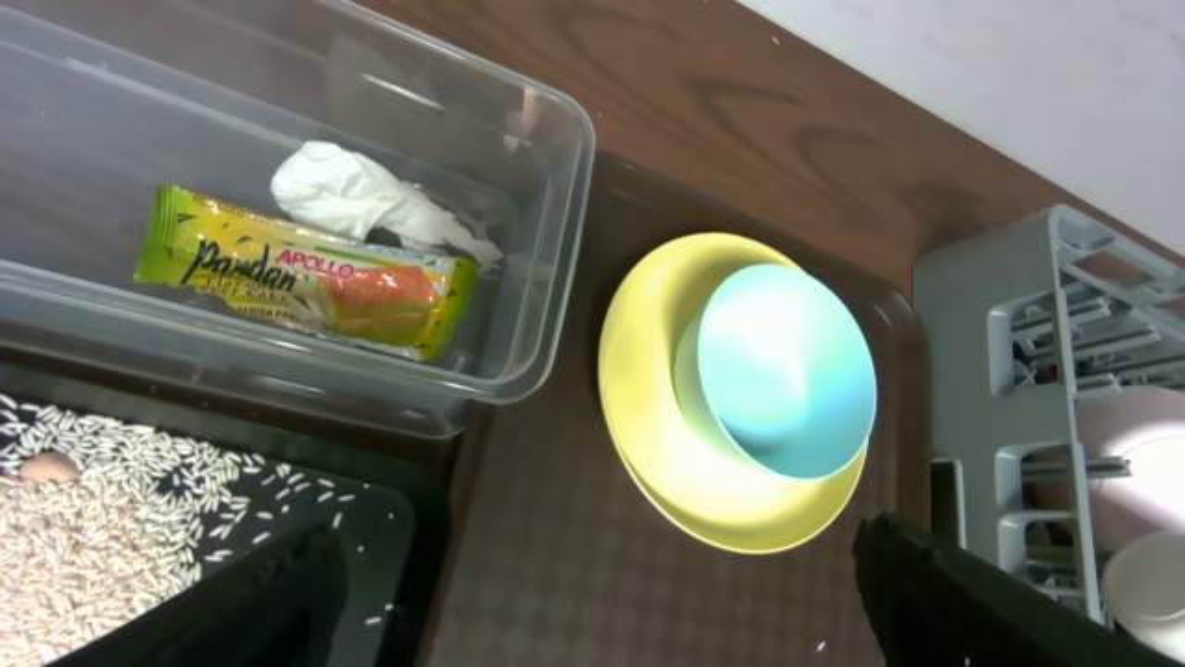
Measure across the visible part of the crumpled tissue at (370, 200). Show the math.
Physical size ≈ 10.3 cm
Edges: (278, 170), (491, 241)
Size in pixels = √((491 - 278)² + (241 - 170)²) = 225 px
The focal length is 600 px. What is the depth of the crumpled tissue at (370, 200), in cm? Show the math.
Depth = focal length · physical size / size in pixels = 600 · 10.3 / 225 = 27.5 cm
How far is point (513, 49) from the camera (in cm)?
37.4
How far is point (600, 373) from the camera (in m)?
0.318
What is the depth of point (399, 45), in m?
0.236
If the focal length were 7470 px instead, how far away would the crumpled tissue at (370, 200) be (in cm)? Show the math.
Depth = focal length · physical size / size in pixels = 7470 · 10.3 / 225 = 342.0 cm
